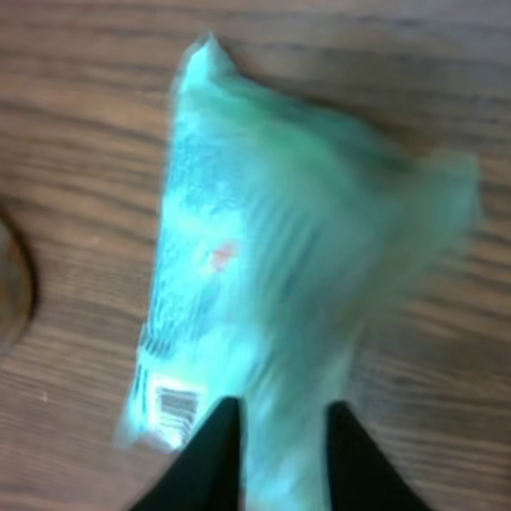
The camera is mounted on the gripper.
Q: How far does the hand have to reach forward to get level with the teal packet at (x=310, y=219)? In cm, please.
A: about 5.4 centimetres
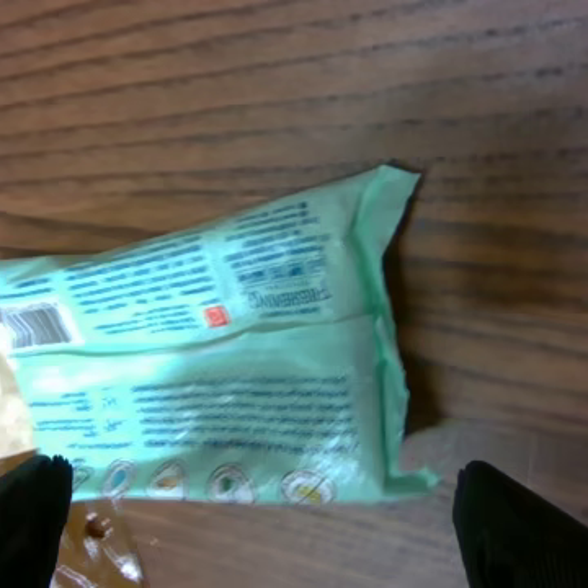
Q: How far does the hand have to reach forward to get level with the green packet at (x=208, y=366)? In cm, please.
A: about 4.0 centimetres
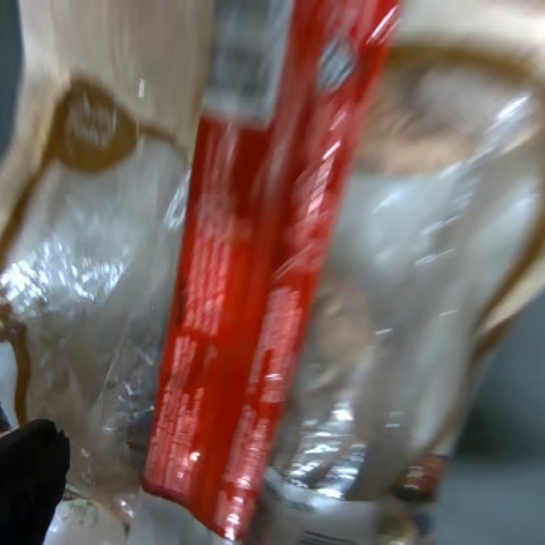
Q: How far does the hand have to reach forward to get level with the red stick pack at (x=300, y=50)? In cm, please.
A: about 2.1 centimetres
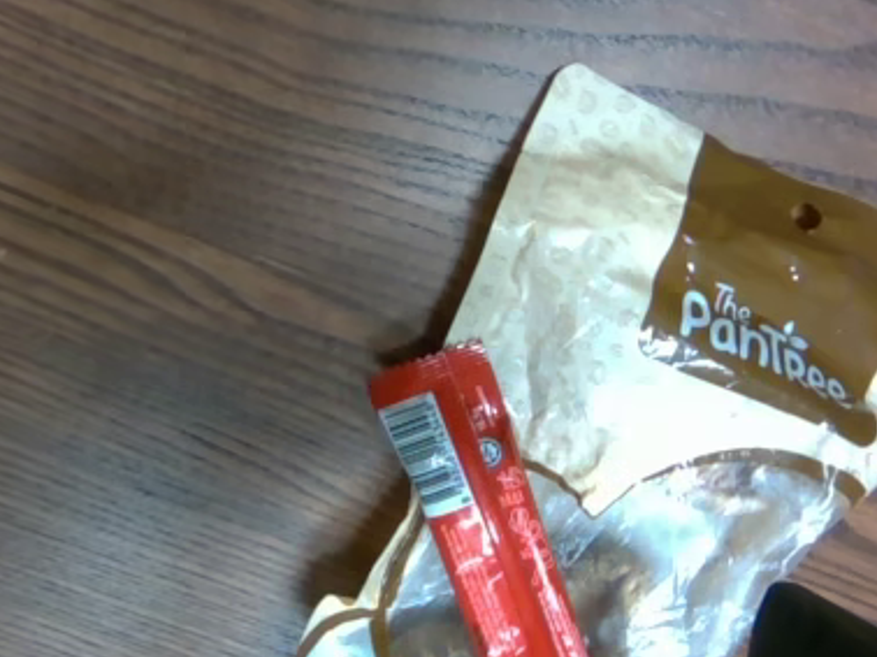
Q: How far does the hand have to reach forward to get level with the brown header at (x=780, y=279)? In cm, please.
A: about 11.2 centimetres
